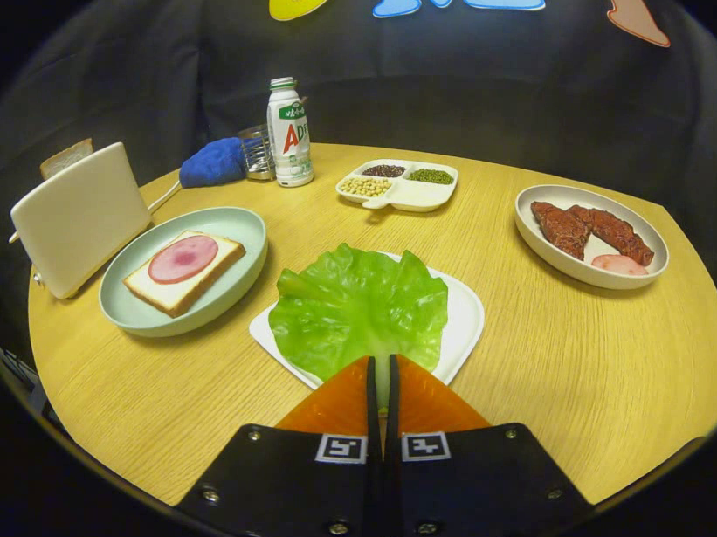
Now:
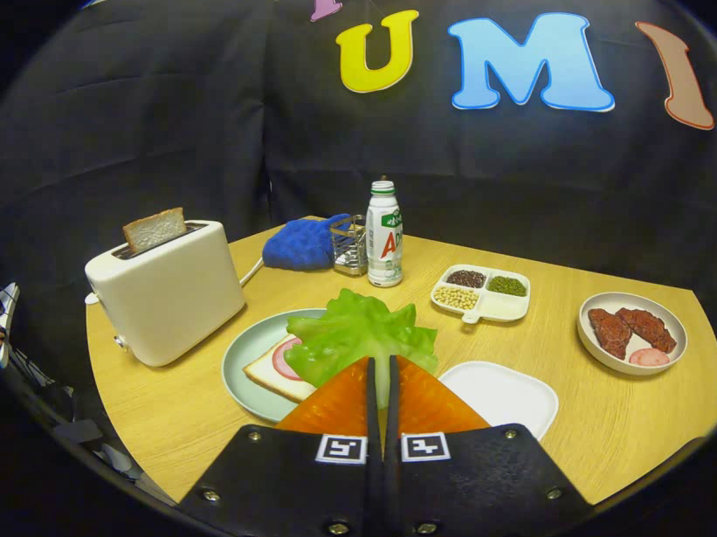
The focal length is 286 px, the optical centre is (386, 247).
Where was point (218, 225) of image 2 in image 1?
[119, 144]
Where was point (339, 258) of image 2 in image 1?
[252, 167]
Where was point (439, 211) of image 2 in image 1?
[361, 114]
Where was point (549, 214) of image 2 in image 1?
[481, 109]
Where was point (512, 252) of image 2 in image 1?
[443, 151]
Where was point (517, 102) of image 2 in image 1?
[438, 6]
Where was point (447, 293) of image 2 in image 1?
[355, 183]
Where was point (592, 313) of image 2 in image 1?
[535, 205]
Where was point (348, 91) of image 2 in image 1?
[275, 21]
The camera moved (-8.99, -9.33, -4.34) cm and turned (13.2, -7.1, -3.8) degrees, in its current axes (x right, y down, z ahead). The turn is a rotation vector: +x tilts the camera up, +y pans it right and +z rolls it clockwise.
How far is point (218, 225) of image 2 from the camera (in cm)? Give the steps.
Same point in image 1: (119, 144)
Lens distortion: too large to triangulate
Estimated depth: about 36.8 cm
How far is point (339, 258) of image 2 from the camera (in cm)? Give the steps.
Same point in image 1: (252, 167)
Lens distortion: too large to triangulate
Estimated depth: about 58.5 cm
